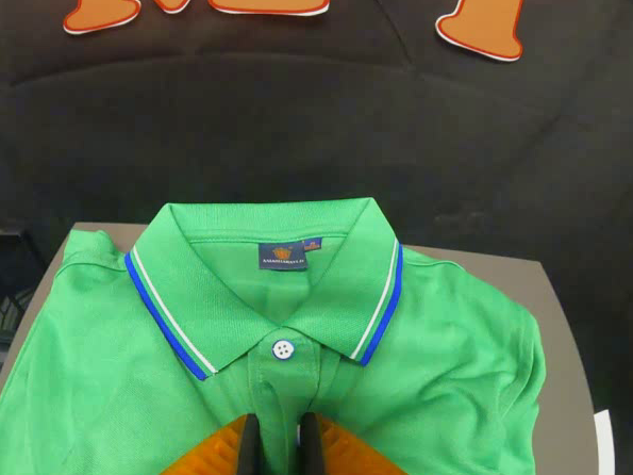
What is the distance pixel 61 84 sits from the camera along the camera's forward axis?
396 millimetres

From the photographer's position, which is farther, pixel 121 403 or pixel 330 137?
pixel 330 137

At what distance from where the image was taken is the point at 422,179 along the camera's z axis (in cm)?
61.7

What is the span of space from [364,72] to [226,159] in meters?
0.28

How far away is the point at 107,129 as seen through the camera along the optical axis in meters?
0.48

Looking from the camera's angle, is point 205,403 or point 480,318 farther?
point 480,318

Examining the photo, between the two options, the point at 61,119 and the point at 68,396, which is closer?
the point at 68,396

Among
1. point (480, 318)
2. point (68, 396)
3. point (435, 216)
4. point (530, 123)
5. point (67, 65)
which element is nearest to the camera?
point (68, 396)

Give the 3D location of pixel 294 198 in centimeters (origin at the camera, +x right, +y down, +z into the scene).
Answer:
(-4.0, -8.4, 63.6)

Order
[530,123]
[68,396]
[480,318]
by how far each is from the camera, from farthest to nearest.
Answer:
[530,123], [480,318], [68,396]

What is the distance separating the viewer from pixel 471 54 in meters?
0.42

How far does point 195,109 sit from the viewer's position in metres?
0.49

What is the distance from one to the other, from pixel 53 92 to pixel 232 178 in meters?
0.39

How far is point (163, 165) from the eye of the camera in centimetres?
55.6

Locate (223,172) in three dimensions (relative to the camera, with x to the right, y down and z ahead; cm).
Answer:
(-15.9, -13.6, 58.2)

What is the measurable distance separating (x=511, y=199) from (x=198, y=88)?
2.111 feet

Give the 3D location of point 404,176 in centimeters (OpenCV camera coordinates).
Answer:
(16.3, -13.2, 61.0)

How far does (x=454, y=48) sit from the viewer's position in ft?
1.37

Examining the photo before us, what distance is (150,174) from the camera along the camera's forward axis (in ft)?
1.85

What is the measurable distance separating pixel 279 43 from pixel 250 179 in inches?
11.17

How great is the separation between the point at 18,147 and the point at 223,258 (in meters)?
0.64

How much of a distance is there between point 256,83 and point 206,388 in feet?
1.58

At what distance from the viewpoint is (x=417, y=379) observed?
14.9 cm
